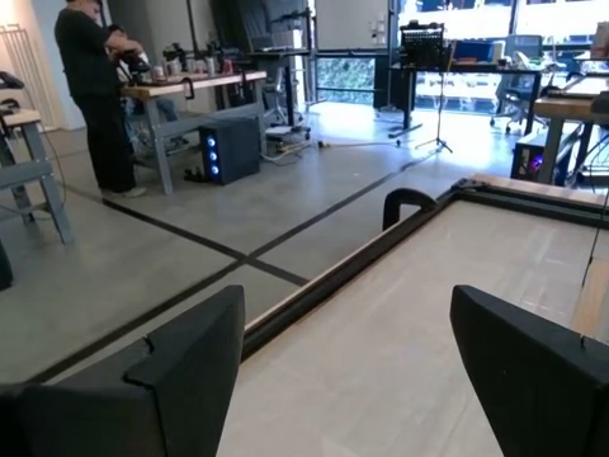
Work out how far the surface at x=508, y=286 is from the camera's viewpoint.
about 1.8 feet

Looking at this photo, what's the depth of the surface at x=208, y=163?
about 10.6 feet

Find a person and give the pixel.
x=94, y=89

